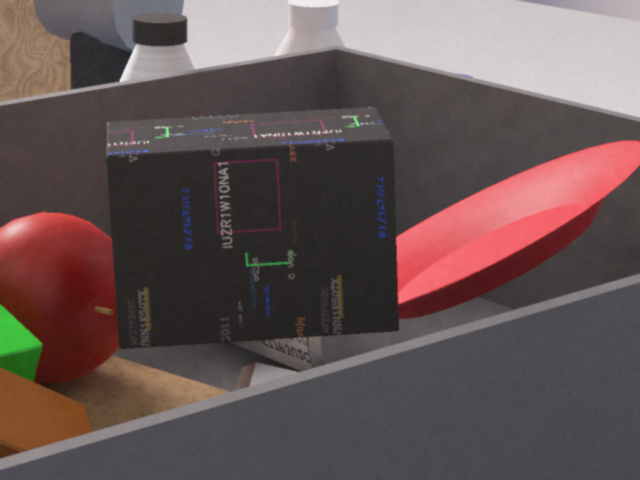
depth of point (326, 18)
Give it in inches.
roughly 50.7 inches

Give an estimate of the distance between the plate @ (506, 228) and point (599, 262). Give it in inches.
roughly 4.1 inches

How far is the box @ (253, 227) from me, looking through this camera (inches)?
roughly 34.9 inches

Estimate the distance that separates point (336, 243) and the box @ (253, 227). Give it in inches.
roughly 1.4 inches

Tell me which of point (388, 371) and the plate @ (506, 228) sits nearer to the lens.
point (388, 371)

